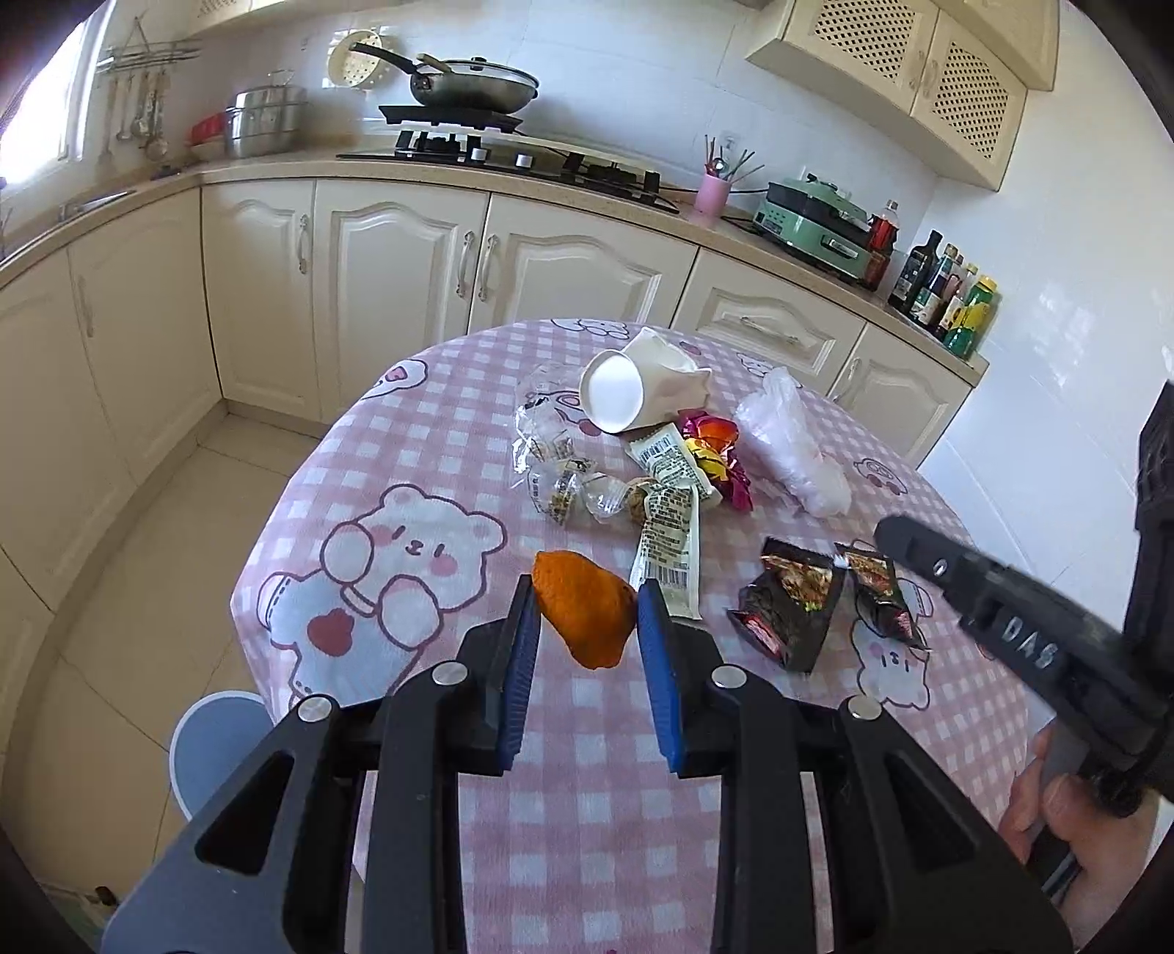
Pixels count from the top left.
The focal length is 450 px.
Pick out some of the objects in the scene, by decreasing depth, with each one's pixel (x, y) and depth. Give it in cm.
1. pink utensil cup: [713, 194], 100.6 cm
2. green electric cooker: [811, 218], 79.9 cm
3. white plastic bag: [772, 421], 28.4 cm
4. white paper cup: [645, 384], 27.5 cm
5. white barcode wrapper: [664, 454], 27.3 cm
6. clear plastic wrapper: [547, 414], 26.5 cm
7. black snack wrapper: [880, 602], 23.9 cm
8. white barcode wrapper: [668, 552], 22.6 cm
9. clear plastic wrapper: [607, 498], 22.3 cm
10. clear plastic wrapper: [555, 488], 22.3 cm
11. black snack wrapper: [786, 613], 20.8 cm

